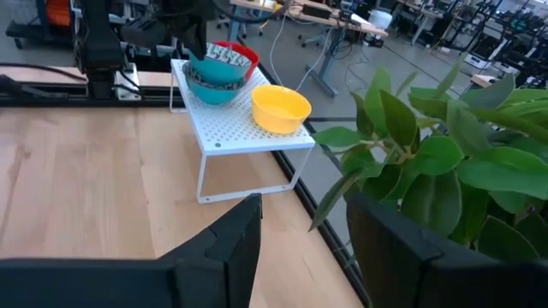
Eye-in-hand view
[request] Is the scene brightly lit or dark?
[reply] The scene is brightly lit.
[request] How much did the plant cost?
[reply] I can't tell the plant's price from the photo.
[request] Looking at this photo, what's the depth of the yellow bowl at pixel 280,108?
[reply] 57.1 cm.
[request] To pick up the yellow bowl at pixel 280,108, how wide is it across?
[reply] 11.2 cm.
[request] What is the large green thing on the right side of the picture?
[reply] It is a leafy plant.
